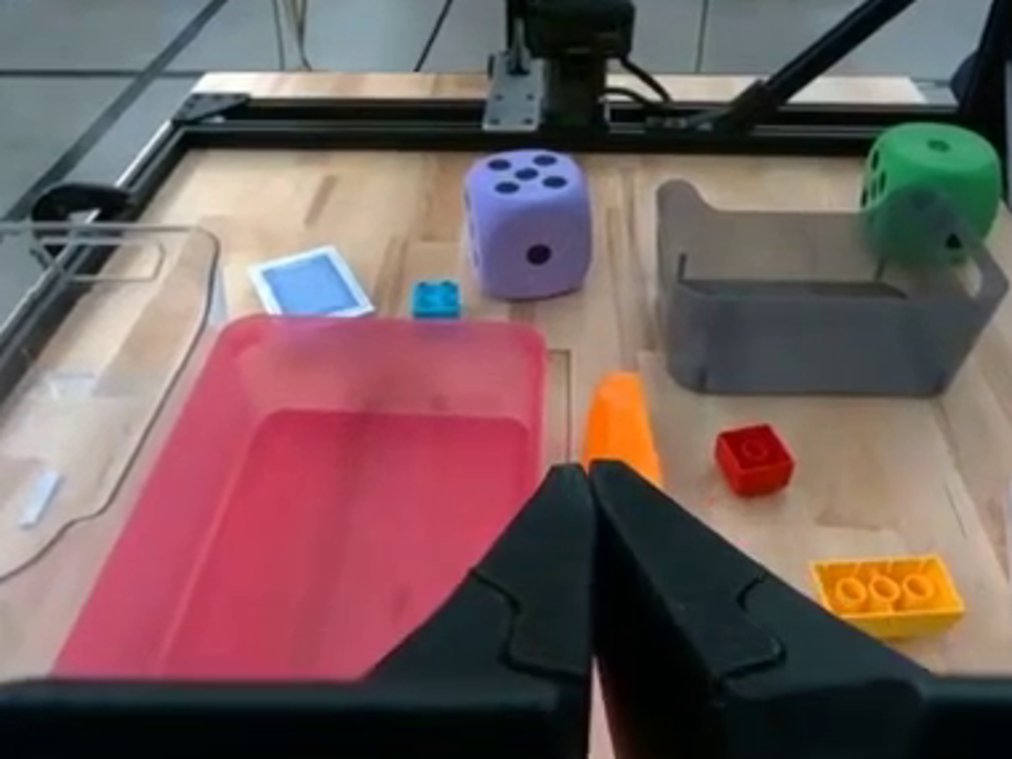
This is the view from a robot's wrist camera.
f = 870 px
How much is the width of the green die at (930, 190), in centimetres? 9.7 centimetres
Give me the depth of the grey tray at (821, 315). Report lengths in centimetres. 49.5 centimetres
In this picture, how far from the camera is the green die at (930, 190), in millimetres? 597 millimetres
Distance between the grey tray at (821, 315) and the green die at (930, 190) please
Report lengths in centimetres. 17.8 centimetres
